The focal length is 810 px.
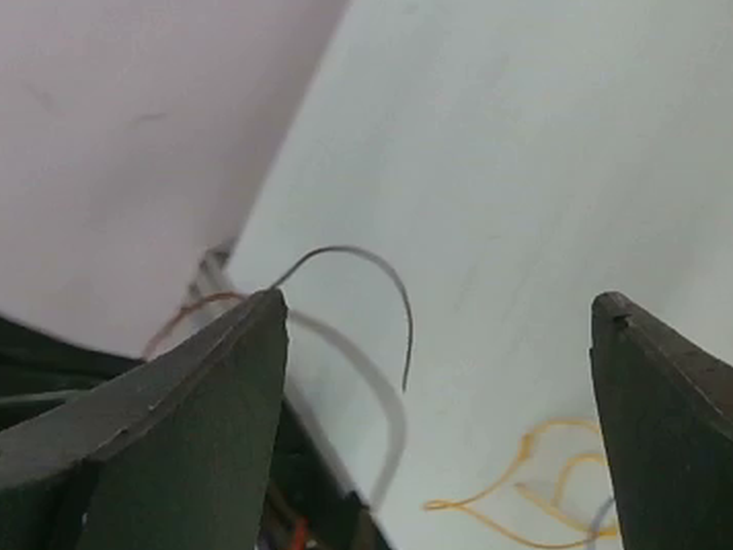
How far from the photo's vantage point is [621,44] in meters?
0.478

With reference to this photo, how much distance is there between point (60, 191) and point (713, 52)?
60.9 cm

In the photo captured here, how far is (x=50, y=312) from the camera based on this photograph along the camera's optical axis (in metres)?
0.852

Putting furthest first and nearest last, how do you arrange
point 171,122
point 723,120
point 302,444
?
point 171,122 → point 302,444 → point 723,120

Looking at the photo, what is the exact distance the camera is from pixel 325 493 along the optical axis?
63.9cm

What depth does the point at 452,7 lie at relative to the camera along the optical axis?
624 millimetres

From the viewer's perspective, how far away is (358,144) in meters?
0.697

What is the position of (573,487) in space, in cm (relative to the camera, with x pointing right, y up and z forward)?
(11.8, -12.0, 45.6)

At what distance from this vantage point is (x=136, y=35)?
742 mm

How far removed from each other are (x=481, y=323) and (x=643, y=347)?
0.433m

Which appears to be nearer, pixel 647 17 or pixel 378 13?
pixel 647 17

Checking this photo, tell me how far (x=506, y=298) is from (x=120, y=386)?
0.440 metres

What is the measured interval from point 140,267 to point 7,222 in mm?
139

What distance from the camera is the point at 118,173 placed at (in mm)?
804

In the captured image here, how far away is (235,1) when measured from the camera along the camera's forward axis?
762 mm

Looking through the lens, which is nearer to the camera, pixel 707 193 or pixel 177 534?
pixel 177 534

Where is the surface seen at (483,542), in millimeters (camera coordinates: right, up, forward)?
(73, -164, 504)

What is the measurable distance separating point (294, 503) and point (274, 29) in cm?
44.7

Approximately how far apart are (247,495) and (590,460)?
0.365m

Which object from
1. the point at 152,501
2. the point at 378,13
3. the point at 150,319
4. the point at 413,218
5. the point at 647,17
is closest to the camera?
the point at 152,501

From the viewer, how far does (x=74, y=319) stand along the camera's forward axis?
86.8 centimetres

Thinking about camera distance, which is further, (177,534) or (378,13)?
(378,13)

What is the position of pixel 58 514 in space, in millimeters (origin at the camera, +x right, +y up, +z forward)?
(-23, -18, 65)
